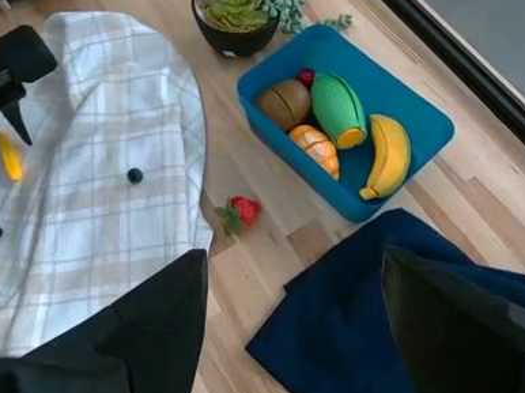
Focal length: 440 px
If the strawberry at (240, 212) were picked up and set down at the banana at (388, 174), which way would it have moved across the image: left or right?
Right.
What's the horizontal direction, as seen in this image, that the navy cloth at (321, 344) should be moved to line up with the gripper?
Left.
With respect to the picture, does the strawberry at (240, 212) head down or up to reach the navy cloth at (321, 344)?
Down.
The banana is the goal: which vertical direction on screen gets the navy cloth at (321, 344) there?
Up.
